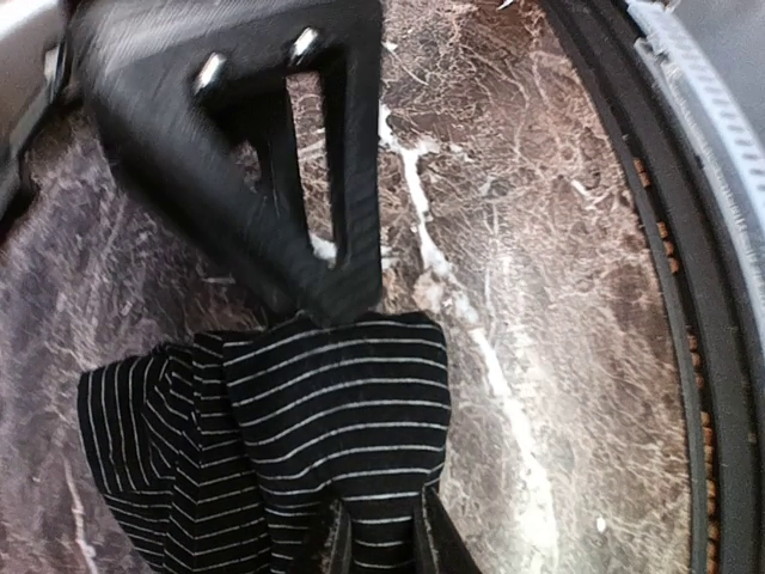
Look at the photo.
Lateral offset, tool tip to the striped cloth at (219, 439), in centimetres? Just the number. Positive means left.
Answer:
4.7
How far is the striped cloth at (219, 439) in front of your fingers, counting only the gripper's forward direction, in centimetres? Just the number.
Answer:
1.8
